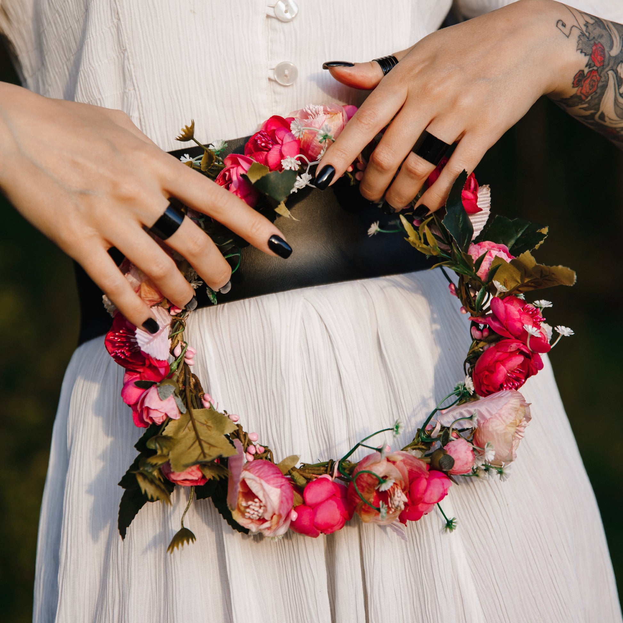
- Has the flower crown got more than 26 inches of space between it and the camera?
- no
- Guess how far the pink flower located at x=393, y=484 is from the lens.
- 15.4 inches
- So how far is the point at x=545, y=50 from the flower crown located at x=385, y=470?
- 10.3 inches
